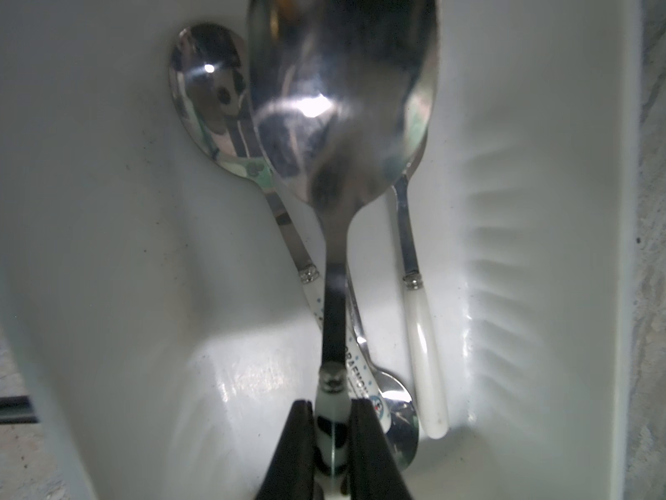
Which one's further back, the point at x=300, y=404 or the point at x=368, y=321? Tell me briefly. The point at x=368, y=321 is further away.
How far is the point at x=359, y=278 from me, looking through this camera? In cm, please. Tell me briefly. Somewhere near 13.9 cm.
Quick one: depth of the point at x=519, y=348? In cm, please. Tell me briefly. Maybe 15.0 cm.
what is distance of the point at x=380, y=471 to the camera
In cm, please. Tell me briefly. 6.3 cm from the camera.
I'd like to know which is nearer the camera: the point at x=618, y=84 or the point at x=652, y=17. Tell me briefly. It's the point at x=618, y=84.
